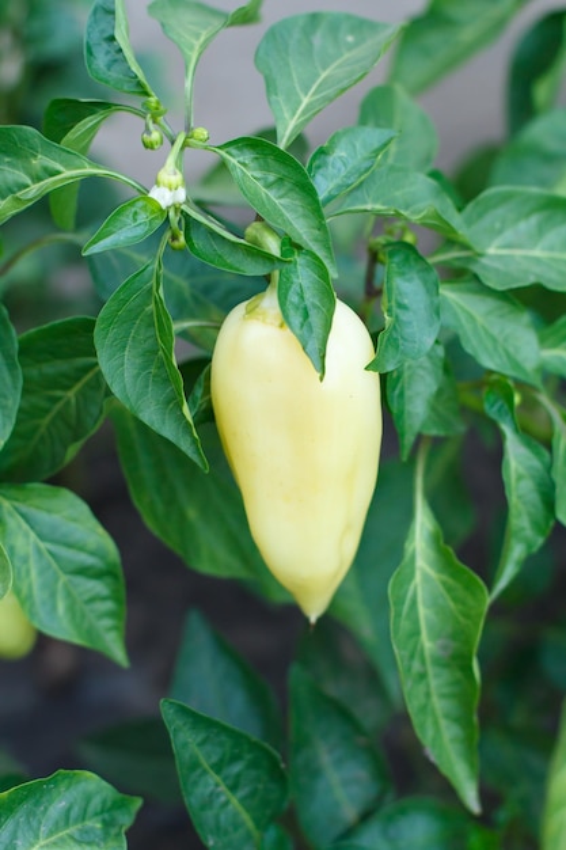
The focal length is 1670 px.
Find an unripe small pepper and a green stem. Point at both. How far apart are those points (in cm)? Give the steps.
Unripe small pepper: at (300, 441), depth ≈ 51.4 cm
Green stem: at (421, 471), depth ≈ 61.4 cm
Gap across the image ≈ 4.7 cm
Depth gap = 61.4 - 51.4 = 10.0 cm
Distance = √(gap across the image² + depth gap²) = √(4.7² + 10.0²) = 11.0 cm
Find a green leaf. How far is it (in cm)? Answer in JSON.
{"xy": [439, 651], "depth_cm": 57.5}
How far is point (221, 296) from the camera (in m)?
0.606
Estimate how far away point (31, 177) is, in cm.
51.2
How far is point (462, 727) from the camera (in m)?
0.572
